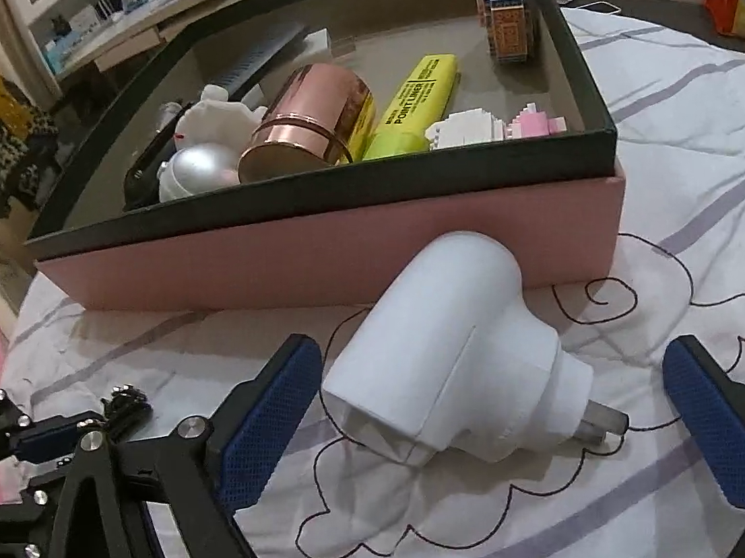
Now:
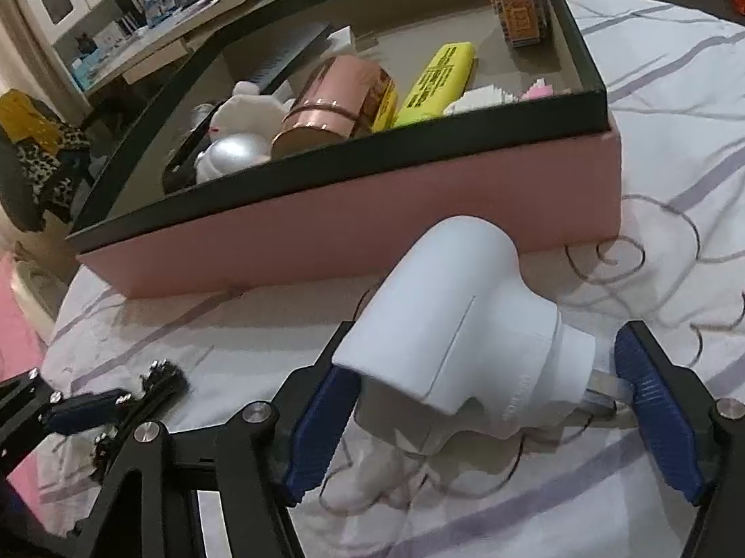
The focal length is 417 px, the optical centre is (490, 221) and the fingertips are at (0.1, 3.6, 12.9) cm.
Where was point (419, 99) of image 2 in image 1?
[398, 116]
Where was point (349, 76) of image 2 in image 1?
[325, 87]
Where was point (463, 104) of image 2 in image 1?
[451, 129]
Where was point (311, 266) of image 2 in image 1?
[279, 296]
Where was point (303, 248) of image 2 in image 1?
[271, 276]
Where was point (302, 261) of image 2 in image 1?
[270, 290]
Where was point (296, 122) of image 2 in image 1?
[268, 137]
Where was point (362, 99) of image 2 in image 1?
[339, 112]
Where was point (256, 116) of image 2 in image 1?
[224, 125]
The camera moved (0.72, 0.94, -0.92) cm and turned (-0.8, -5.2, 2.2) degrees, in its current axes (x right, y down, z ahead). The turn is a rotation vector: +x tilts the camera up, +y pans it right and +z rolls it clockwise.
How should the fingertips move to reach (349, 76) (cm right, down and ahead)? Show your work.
Same point in image 1: (325, 87)
Lens distortion: too large to triangulate
Depth by eye ≈ 16.0 cm
Right of the camera ≈ -5.9 cm
Down from the camera ≈ -6.1 cm
From the fingertips = (right, down, depth) − fingertips = (-5.9, -6.1, 16.0) − (0.1, 3.6, 12.9) = (-6.0, -9.7, 3.1) cm
Between the fingers? no
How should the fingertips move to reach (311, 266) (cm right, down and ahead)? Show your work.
Same point in image 1: (279, 296)
Lens distortion: too large to triangulate
Depth by eye ≈ 14.5 cm
Right of the camera ≈ -6.7 cm
Down from the camera ≈ 1.7 cm
From the fingertips = (right, down, depth) − fingertips = (-6.7, 1.7, 14.5) − (0.1, 3.6, 12.9) = (-6.8, -1.9, 1.6) cm
Between the fingers? no
